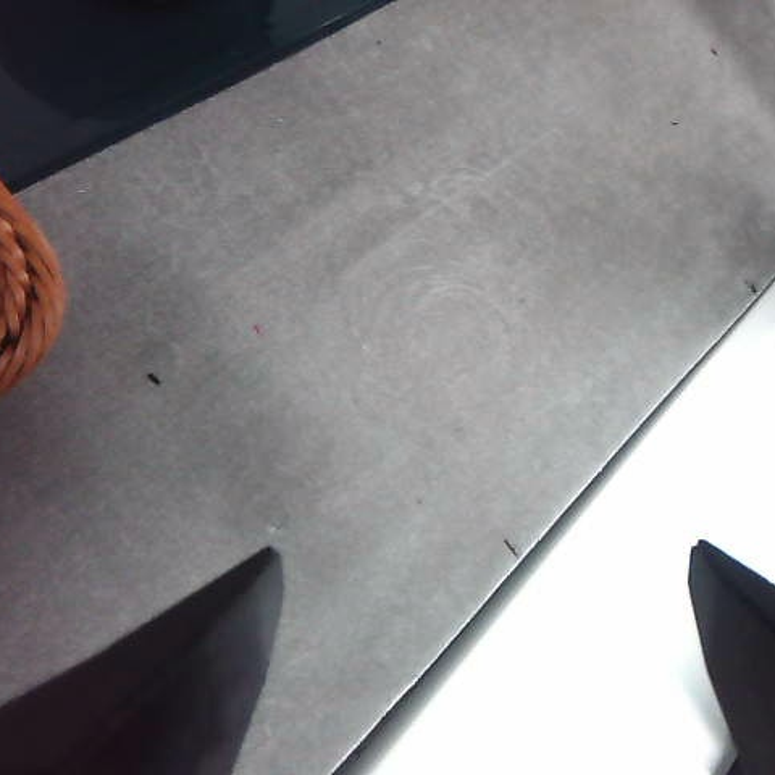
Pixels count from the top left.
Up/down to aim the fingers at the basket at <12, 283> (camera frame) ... Up.
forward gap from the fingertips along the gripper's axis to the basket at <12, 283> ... 10 centimeters.
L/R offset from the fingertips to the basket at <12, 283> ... 13 centimeters to the left.
